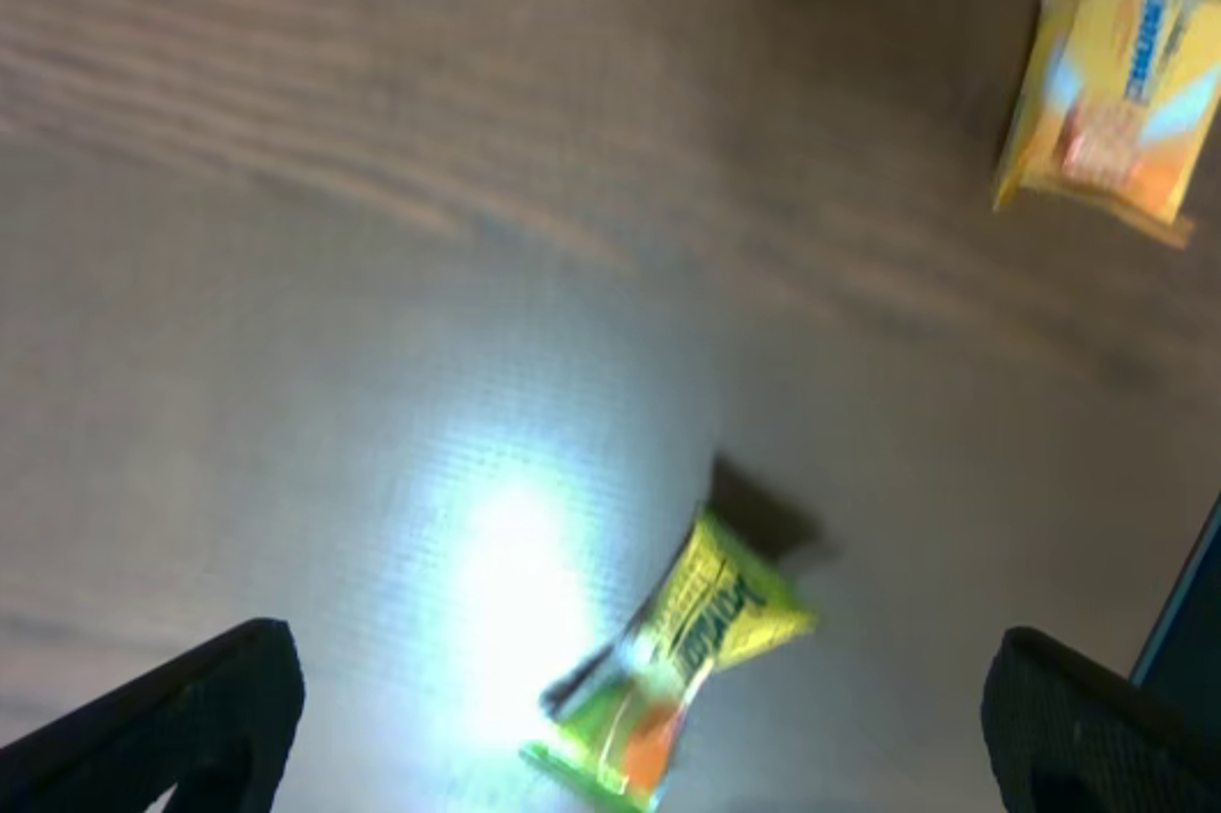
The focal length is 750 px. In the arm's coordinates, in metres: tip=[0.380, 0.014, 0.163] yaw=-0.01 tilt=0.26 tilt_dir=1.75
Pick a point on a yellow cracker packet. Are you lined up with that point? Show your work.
Yellow cracker packet: pixel (1134, 51)
Going straight down, the gripper lands at: (660, 399)
Offset right in the image ≈ 0.132 m
Offset up in the image ≈ 0.107 m
Image right, in the arm's axes = (cos(yaw), sin(yaw)) = (cos(-0.01), sin(-0.01)) = (1.000, -0.010)
Image up, in the arm's axes = (-sin(yaw), cos(yaw)) = (0.010, 1.000)
Move = offset right × image right + offset up × image up = 0.132 × (1.000, -0.010) + 0.107 × (0.010, 1.000) = (0.133, 0.106) m
Target = tip + move = (0.380, 0.014) + (0.133, 0.106) = (0.513, 0.120) m
Length of the move = √(0.133² + 0.106²) = 0.170 m
Lined up (within 0.02 m)? 0.170 ≥ 0.02, so no
